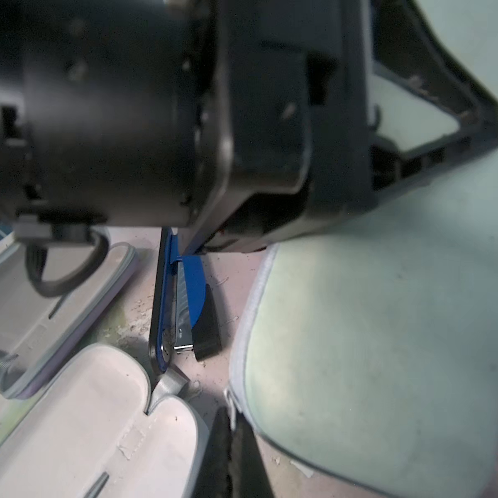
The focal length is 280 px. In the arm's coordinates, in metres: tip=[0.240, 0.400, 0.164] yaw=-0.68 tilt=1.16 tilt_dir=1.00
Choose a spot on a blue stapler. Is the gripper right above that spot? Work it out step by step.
Blue stapler: at (181, 297)
Spot straight below the gripper: (275, 464)
Gap right in the image ≈ -0.074 m
Gap up in the image ≈ 0.124 m
Image right, in the arm's axes = (cos(yaw), sin(yaw)) = (cos(-0.68), sin(-0.68)) = (0.778, -0.629)
Image up, in the arm's axes = (-sin(yaw), cos(yaw)) = (0.629, 0.778)
Move = gap right × image right + gap up × image up = -0.074 × (0.778, -0.629) + 0.124 × (0.629, 0.778) = (0.020, 0.143) m
Target = tip + move = (0.240, 0.400) + (0.020, 0.143) = (0.260, 0.543) m
Length of the move = √(0.020² + 0.143²) = 0.144 m
Lined up (within 0.02 m)? 0.144 ≥ 0.02, so no
